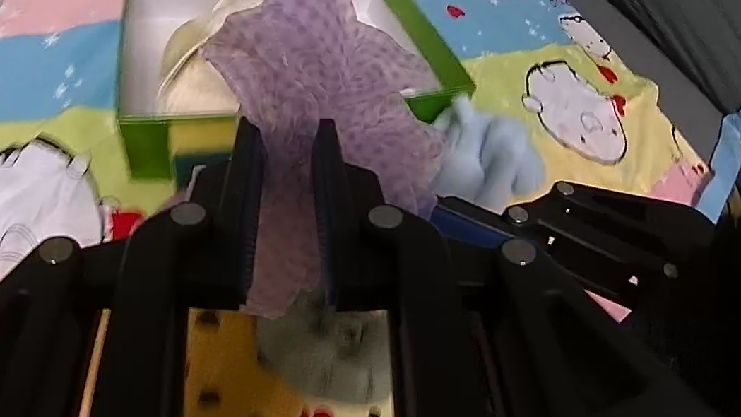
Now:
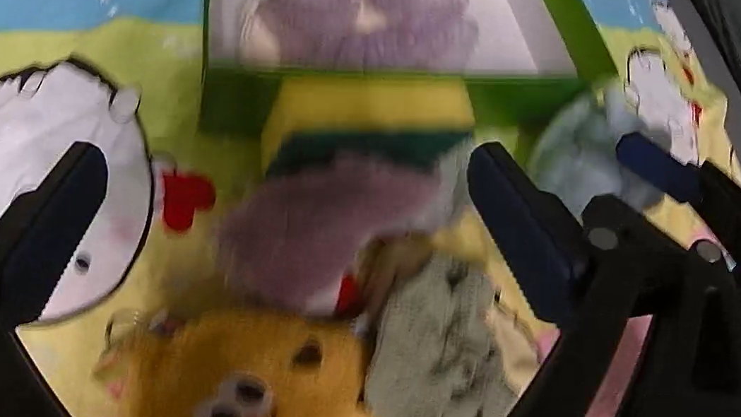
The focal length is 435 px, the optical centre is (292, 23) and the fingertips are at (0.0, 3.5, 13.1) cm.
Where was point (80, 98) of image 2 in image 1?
[47, 164]
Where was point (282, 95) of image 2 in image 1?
[171, 137]
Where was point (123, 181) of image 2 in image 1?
[80, 217]
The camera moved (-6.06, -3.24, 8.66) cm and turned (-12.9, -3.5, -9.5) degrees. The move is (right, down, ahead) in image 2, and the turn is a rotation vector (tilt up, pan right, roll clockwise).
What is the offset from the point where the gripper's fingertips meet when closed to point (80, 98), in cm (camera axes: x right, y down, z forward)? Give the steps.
Same point in image 1: (47, 164)
Lens distortion: too large to triangulate
Estimated depth ≈ 22.5 cm
Right of the camera ≈ -12.1 cm
Down from the camera ≈ 4.3 cm
From the fingertips = (right, down, depth) - fingertips = (-12.1, 4.3, 22.5) - (0.0, 3.5, 13.1) = (-12.1, 0.8, 9.4) cm
Would closing now pinch that exact spot? no
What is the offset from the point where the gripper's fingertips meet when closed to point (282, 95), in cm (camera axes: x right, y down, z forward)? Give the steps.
Same point in image 1: (171, 137)
Lens distortion: too large to triangulate
Estimated depth ≈ 18.1 cm
Right of the camera = (x - centre x) × depth / focal length = (282 - 292) × 18.1 / 435 = -0.4 cm
Down from the camera = (y - centre y) × depth / focal length = (95 - 23) × 18.1 / 435 = 3.0 cm
From the fingertips = (right, down, depth) - fingertips = (-0.4, 3.0, 18.1) - (0.0, 3.5, 13.1) = (-0.4, -0.5, 5.0) cm
Would closing now pinch that exact spot? no
